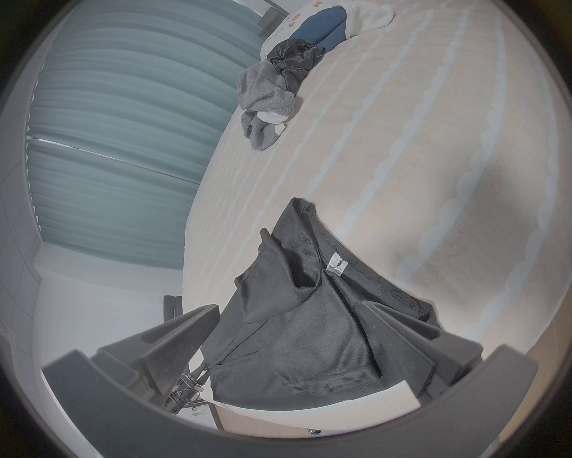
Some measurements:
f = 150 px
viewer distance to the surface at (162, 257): 1.927 m
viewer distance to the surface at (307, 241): 0.185 m
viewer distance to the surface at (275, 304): 0.197 m
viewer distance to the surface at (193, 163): 1.329 m
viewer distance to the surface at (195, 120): 1.073 m
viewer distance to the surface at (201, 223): 0.736 m
